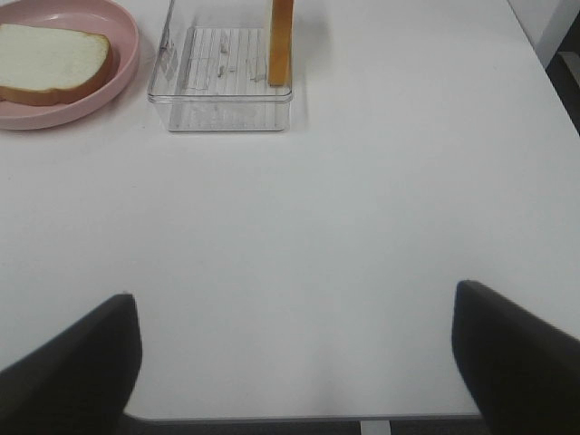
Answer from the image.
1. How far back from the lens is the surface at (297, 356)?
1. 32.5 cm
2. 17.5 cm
1
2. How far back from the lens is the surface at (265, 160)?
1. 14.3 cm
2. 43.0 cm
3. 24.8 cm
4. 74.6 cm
2
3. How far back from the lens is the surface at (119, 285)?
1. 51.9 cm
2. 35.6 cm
2
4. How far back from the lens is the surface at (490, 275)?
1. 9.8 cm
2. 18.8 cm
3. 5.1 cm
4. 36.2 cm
4
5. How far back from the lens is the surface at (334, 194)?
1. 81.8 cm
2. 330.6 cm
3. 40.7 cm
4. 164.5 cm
3
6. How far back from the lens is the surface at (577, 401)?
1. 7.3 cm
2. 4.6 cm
1
